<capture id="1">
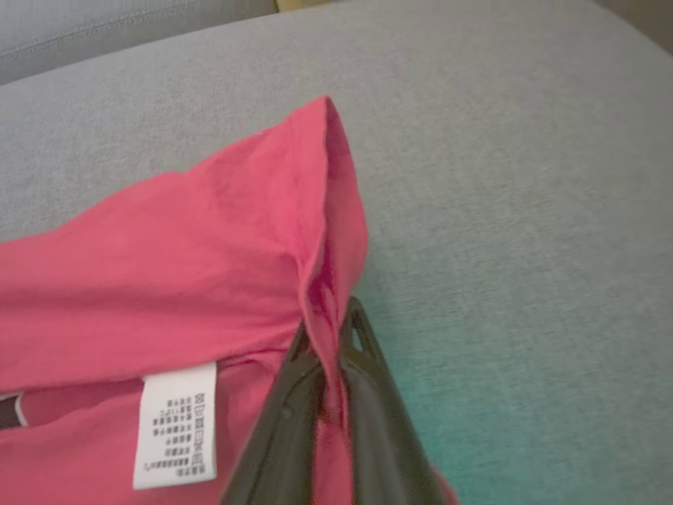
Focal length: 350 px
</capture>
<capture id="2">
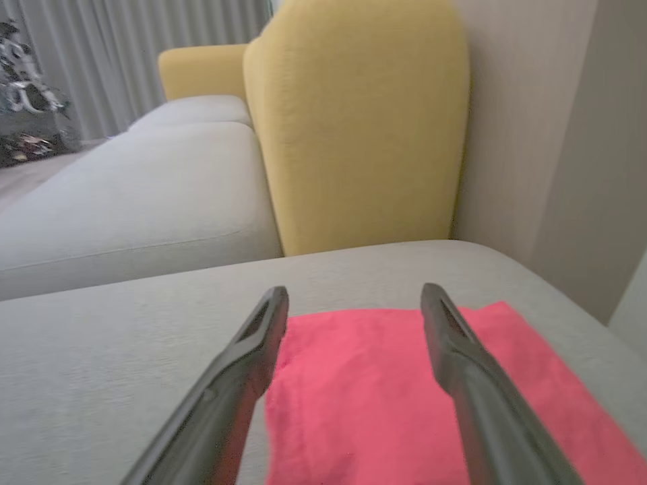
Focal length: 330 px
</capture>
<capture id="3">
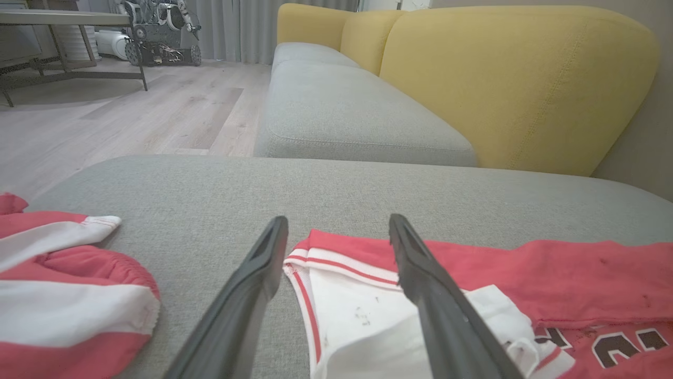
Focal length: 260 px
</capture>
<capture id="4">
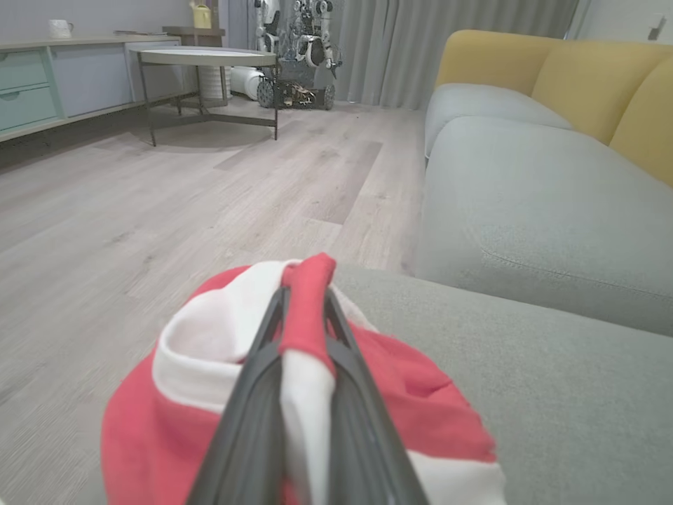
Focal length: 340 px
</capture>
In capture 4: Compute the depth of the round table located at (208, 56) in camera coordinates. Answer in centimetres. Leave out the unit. 169
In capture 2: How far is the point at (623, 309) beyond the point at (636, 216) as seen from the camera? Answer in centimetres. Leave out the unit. 8
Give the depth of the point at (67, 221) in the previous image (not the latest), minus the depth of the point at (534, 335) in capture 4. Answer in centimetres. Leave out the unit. -14
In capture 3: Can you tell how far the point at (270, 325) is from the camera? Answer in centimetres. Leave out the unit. 17
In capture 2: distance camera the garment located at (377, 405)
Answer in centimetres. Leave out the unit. 17
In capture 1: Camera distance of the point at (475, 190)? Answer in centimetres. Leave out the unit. 18
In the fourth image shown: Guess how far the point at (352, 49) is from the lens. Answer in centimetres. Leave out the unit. 333
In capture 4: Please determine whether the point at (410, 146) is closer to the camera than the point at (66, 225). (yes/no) no
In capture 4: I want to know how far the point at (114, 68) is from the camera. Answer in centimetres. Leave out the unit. 183
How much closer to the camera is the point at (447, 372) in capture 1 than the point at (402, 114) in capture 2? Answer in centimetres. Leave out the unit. 34
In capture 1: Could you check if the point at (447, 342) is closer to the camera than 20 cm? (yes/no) yes
